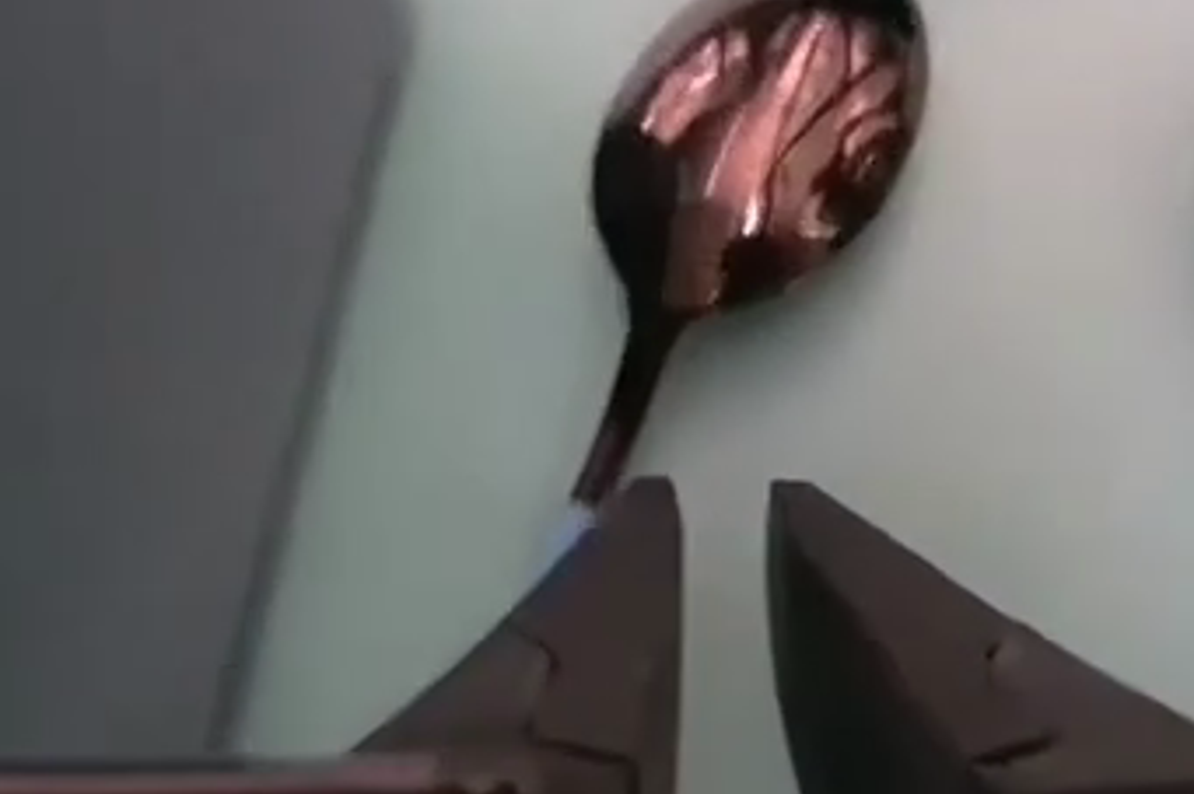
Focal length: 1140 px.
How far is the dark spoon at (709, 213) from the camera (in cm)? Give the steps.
True span ≈ 2.8 cm
Endpoints: (609, 116), (785, 286)
Span in the image = √((785 − 609)² + (286 − 116)²) = 245 px
Distance from the camera = focal length × true span / span in the image = 1140 × 2.8 / 245 = 13.0 cm
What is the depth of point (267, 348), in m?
0.111
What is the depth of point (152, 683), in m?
0.100
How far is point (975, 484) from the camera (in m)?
0.125
